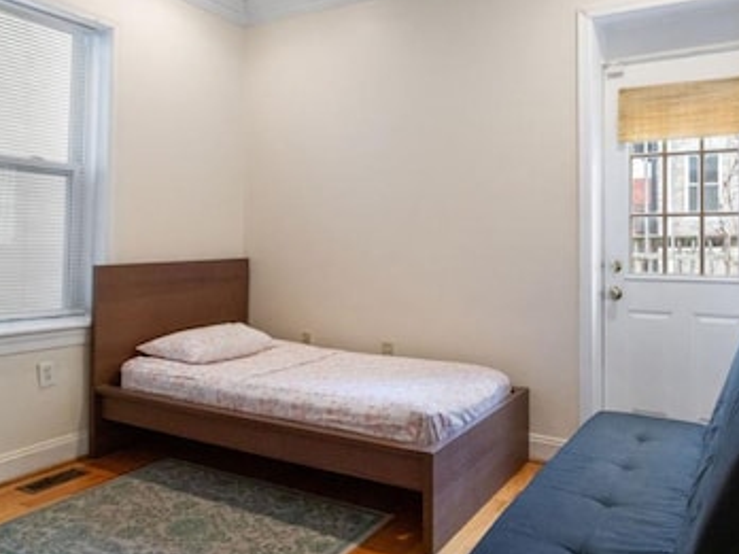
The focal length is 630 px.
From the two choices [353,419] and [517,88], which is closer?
[353,419]

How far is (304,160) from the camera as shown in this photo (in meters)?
4.15

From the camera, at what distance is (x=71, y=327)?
3.38 metres

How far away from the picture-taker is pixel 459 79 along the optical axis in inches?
140

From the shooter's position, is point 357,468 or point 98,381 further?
point 98,381

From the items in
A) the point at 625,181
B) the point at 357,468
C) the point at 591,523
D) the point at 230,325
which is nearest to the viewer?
the point at 591,523

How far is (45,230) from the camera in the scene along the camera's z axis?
3409mm

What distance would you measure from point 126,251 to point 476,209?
6.54 ft

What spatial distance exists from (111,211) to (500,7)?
2415 mm

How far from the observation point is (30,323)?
129 inches

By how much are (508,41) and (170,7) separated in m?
2.05

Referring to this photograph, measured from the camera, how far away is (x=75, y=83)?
350cm

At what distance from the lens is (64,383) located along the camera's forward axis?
3.40 m

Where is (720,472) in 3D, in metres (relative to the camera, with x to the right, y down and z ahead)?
(0.68, 0.37, 1.21)

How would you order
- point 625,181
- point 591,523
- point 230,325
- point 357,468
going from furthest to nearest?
point 230,325 → point 625,181 → point 357,468 → point 591,523

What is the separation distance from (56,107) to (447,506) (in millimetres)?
2830

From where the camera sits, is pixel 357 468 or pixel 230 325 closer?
pixel 357 468

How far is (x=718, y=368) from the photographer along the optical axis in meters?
3.09

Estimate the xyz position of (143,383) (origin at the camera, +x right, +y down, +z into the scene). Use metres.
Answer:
(-1.17, 0.55, 3.37)

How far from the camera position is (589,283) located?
321cm

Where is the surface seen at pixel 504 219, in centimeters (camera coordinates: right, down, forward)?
(74, -32, 344)

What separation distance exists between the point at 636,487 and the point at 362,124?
2636mm

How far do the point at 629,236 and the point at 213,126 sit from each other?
2664 millimetres
